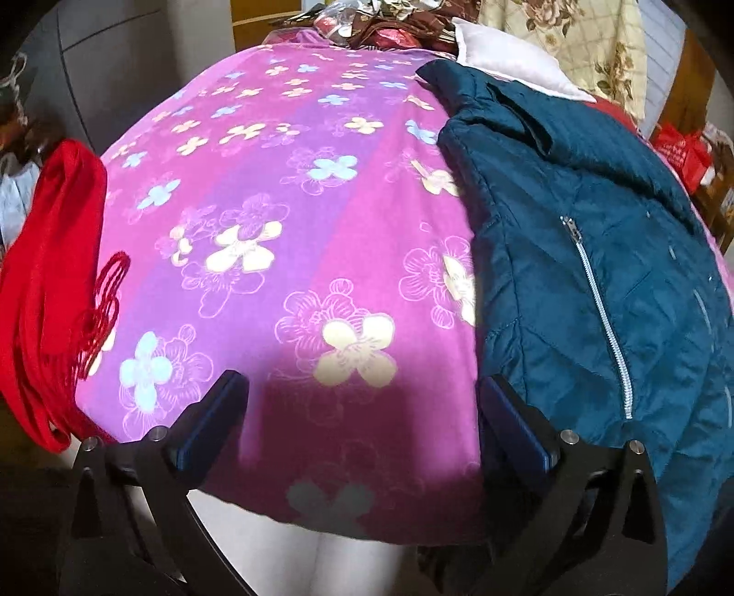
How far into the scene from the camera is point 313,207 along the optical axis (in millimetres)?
171

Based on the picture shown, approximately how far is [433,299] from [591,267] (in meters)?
0.123

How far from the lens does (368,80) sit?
0.340 m

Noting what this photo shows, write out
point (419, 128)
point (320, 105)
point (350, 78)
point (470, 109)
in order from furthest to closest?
point (350, 78), point (320, 105), point (419, 128), point (470, 109)

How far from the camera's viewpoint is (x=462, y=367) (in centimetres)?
11.8

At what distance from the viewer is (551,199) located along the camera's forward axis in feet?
0.535

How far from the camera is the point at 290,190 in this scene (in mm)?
181

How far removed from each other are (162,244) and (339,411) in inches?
6.16

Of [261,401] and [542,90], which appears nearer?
[261,401]

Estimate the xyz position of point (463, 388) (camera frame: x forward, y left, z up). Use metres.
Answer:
(0.113, -0.043, -0.038)

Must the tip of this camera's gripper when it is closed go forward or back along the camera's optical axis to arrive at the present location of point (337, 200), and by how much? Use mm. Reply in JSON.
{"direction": "forward", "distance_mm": 44}

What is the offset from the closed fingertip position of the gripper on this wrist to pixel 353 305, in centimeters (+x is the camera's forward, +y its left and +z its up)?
(0.5, 0.4, 3.3)

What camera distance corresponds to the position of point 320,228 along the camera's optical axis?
0.528ft

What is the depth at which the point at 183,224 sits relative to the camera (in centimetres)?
16.3

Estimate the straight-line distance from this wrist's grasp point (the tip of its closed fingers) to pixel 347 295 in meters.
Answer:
0.039

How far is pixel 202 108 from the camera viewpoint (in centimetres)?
29.0

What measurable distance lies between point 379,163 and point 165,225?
6.54 inches

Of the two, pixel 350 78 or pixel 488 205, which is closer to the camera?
pixel 488 205

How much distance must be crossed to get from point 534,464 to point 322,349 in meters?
0.095

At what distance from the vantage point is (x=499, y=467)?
86 millimetres

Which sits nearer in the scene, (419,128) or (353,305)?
(353,305)

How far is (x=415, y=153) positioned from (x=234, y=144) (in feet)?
0.556

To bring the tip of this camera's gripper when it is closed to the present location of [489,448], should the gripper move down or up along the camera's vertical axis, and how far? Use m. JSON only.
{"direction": "down", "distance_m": 0.024}

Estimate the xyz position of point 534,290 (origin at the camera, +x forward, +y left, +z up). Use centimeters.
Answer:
(12.1, -8.3, 0.5)

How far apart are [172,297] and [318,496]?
126 mm

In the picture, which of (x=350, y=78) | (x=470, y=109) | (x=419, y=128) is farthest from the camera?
(x=350, y=78)

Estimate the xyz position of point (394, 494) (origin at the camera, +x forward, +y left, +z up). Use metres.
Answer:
(0.091, -0.012, -0.075)
